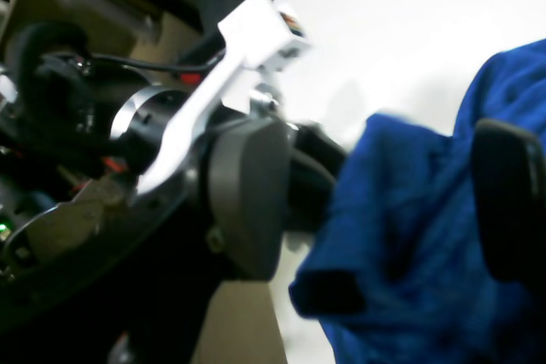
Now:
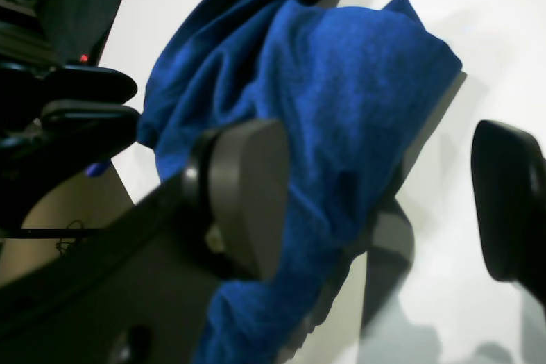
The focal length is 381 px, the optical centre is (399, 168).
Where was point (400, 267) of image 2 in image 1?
out of view
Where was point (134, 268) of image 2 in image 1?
on the gripper
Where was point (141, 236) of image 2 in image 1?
on the gripper
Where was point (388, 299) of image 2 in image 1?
out of view
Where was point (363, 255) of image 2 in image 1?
out of view
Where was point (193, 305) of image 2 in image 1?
on the gripper
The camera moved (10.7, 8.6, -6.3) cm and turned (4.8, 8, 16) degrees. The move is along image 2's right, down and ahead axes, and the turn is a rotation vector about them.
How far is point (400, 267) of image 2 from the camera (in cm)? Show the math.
Same point in image 1: out of view, so can't triangulate
Depth by eye ≈ 18.2 cm
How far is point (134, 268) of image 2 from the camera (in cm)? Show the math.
Same point in image 1: it moves with the camera, so can't triangulate
Depth by eye ≈ 6.1 cm
